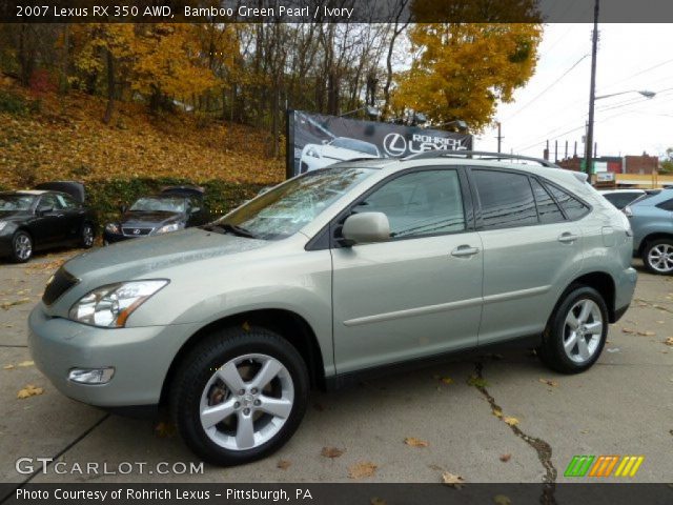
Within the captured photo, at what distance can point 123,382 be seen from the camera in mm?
2609

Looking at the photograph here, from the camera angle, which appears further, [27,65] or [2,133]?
[27,65]

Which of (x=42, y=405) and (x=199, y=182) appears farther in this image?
(x=199, y=182)

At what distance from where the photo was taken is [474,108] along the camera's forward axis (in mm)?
24078

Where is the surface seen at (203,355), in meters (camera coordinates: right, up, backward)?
(-0.69, -0.53, -2.75)

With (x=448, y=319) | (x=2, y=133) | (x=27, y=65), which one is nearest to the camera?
(x=448, y=319)

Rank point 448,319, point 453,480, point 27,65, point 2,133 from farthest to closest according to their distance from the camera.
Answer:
point 27,65
point 2,133
point 448,319
point 453,480

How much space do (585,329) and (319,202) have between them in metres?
2.51

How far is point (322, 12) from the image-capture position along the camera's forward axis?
85.0 ft

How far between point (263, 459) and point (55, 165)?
16.0m

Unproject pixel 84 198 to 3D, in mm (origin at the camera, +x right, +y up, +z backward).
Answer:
(-6740, 1449, -14258)

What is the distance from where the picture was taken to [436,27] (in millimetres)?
24094

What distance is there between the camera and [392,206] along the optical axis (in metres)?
3.50

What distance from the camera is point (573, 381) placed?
4234 millimetres

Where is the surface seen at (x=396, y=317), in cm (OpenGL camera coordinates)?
(38, -40, -331)

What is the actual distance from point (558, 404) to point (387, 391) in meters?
1.22

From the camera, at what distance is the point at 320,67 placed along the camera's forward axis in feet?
97.2

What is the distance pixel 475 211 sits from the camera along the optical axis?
3777 mm

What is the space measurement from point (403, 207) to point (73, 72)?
82.0ft

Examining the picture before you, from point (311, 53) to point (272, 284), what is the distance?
89.9 feet

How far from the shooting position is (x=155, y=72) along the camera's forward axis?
2058cm

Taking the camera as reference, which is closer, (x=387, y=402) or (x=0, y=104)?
(x=387, y=402)

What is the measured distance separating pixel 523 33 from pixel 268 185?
13864 millimetres
